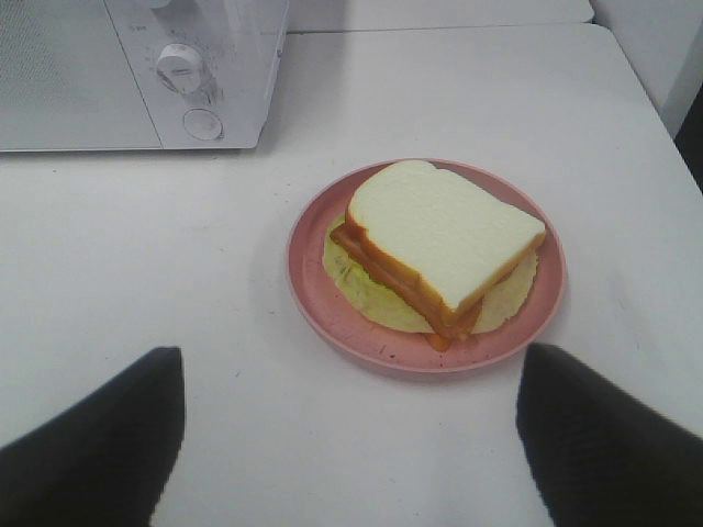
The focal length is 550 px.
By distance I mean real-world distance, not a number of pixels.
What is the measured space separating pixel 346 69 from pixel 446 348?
0.39 metres

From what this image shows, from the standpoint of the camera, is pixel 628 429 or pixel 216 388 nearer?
pixel 628 429

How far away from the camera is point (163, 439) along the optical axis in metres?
0.11

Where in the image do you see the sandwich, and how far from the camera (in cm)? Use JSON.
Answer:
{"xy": [439, 235], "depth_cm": 40.0}

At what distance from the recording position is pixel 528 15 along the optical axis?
70.3 centimetres

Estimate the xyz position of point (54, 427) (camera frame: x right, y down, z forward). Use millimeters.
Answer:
(-45, 28, 83)

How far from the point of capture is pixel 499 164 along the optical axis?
523 millimetres

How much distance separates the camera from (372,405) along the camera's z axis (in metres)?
0.37

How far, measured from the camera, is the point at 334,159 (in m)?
0.54

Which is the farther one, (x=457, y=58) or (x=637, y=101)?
(x=457, y=58)

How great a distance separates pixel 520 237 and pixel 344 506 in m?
0.21

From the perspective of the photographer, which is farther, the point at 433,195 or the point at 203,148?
the point at 203,148

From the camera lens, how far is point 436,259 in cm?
38.4

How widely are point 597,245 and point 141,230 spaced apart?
15.32 inches

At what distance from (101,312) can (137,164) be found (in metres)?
0.18

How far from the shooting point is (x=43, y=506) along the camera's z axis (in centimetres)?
6.6

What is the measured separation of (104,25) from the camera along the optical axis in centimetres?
44.2

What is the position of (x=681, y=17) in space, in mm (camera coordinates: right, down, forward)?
(315, -214, 527)
